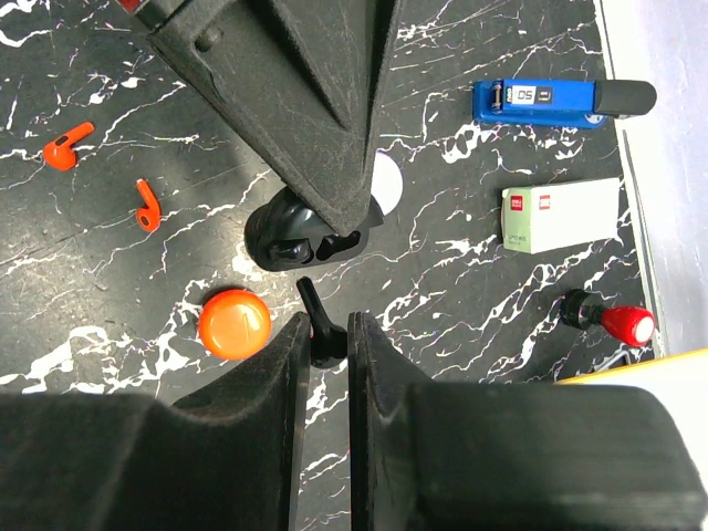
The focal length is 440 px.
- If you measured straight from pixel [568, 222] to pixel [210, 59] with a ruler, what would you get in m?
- About 0.356 m
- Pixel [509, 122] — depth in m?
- About 0.375 m
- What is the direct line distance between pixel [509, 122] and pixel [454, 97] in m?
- About 0.058 m
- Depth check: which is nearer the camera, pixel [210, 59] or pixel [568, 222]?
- Pixel [210, 59]
